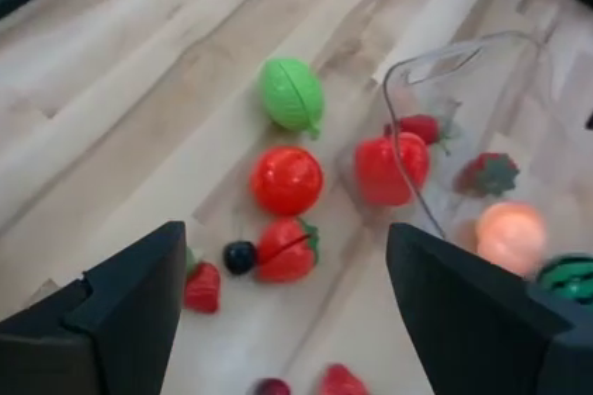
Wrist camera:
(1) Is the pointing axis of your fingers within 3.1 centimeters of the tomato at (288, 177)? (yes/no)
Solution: No
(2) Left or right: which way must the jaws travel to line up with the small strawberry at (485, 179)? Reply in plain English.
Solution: To grasp the small strawberry at (485, 179), the jaws have to slide right.
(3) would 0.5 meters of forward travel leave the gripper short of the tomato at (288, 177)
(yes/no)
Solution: No
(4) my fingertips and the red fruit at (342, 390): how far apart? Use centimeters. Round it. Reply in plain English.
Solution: The Euclidean distance from the gripper fingertips to the red fruit at (342, 390) is 23 centimeters.
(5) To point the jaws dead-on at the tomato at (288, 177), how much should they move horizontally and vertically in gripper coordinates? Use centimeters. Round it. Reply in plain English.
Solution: Aligning the claw with the tomato at (288, 177) in the gripper's own frame takes 2 centimeters right and 7 centimeters down.
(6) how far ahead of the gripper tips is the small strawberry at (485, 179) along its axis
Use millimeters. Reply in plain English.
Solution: The approach depth from the fingertips to the small strawberry at (485, 179) is about 266 millimeters.
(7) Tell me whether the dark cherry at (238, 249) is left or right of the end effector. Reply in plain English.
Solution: To bring the tool in line with the dark cherry at (238, 249), nudge it left.
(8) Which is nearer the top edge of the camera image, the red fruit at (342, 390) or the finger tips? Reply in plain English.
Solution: The finger tips are nearer the top of the camera image than the red fruit at (342, 390).
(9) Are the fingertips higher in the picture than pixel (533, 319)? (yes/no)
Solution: Yes.
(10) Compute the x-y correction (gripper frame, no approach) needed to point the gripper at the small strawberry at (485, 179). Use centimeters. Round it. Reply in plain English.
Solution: To line the gripper up with the small strawberry at (485, 179) in its own frame, it should move 19 centimeters right and 9 centimeters down.
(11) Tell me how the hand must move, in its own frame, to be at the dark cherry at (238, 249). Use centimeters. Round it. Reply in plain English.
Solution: Using the gripper's own axes, the move from the fingertips to the dark cherry at (238, 249) is 2 centimeters left, 11 centimeters down and 18 centimeters forward.
